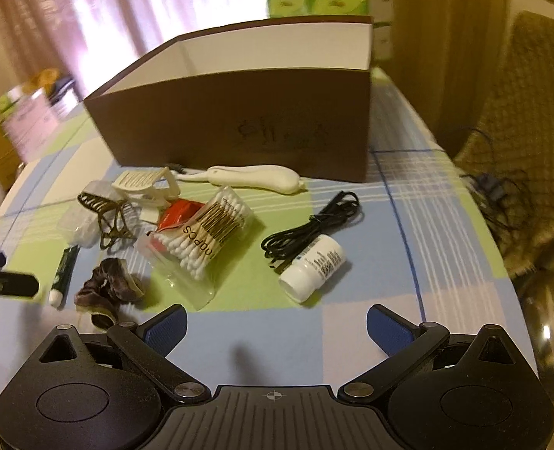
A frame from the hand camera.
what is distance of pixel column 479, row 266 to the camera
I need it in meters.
~0.195 m
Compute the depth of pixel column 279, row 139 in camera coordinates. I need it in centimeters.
~26.2 cm
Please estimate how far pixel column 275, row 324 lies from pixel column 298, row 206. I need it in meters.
~0.116 m
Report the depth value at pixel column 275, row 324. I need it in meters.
~0.198 m
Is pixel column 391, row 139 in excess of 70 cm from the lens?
No
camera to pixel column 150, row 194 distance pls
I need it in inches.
~10.0 in
